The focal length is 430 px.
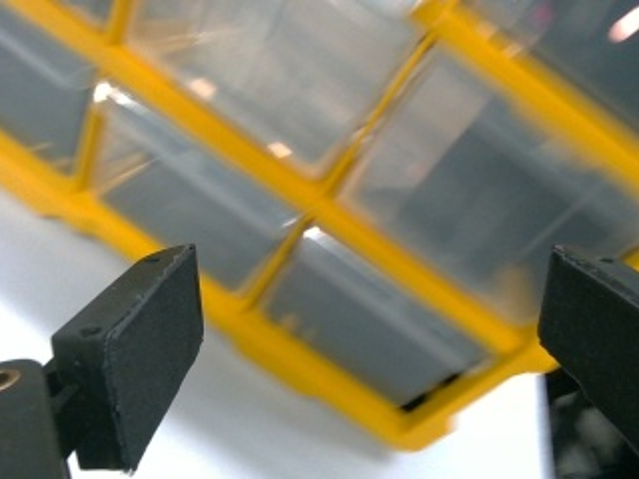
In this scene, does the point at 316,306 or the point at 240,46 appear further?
the point at 316,306

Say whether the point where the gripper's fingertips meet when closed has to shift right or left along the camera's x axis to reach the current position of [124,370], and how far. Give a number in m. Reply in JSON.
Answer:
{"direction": "left", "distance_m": 0.044}

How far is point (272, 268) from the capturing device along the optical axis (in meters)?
0.24

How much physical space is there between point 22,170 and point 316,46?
0.617 feet

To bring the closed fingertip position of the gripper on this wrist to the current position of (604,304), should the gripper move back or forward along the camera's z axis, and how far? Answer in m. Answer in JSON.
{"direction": "back", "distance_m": 0.034}

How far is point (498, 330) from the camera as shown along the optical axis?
20.3 cm

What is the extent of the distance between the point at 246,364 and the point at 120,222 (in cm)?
11.2

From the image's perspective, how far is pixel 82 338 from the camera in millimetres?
64

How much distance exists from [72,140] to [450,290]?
217 millimetres

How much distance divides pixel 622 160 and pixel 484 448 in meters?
0.24

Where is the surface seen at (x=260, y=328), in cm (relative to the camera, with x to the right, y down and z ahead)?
(-3.4, 5.2, 25.6)

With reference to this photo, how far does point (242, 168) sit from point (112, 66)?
0.08 meters

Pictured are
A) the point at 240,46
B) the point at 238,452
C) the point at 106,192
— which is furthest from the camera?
the point at 106,192

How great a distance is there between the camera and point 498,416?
34.2cm

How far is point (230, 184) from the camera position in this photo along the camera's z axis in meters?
0.21

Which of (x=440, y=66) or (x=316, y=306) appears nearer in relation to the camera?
(x=440, y=66)

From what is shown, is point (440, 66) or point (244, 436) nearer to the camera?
point (440, 66)

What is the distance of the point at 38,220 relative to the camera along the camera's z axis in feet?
0.85

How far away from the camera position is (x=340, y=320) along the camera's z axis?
24.6 cm

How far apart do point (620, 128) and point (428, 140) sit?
0.07 metres

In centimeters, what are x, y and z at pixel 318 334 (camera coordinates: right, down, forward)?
(0.0, 5.6, 25.6)

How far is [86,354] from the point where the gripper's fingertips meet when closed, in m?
0.07

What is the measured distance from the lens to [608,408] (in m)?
0.08

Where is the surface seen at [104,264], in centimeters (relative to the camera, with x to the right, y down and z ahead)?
(-12.8, 1.5, 26.2)

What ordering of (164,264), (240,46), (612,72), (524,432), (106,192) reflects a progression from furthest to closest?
(524,432), (106,192), (240,46), (612,72), (164,264)

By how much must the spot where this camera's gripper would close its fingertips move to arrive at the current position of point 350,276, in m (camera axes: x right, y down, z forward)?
(0.002, 0.009, 0.099)

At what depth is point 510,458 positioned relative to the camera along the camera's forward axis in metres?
0.32
